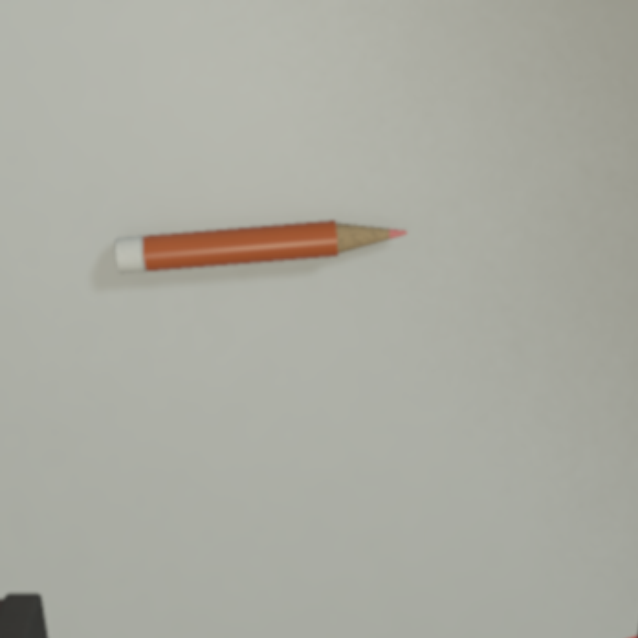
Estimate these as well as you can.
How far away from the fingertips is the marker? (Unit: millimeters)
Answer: approx. 235 mm
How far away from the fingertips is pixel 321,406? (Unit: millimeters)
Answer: approx. 262 mm
